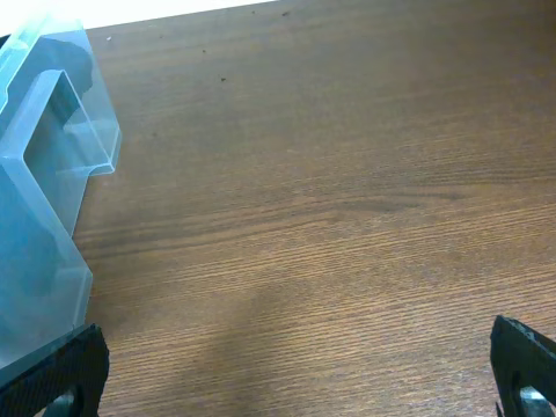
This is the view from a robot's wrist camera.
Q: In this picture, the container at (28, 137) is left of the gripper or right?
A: The container? left.
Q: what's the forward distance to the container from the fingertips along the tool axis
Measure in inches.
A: 4.8 in.
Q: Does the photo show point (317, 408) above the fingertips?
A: No.
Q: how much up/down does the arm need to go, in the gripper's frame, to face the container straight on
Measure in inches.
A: 0.9 in up in the tool frame.
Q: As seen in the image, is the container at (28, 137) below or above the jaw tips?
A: The container at (28, 137) appears above the jaw tips in the image.
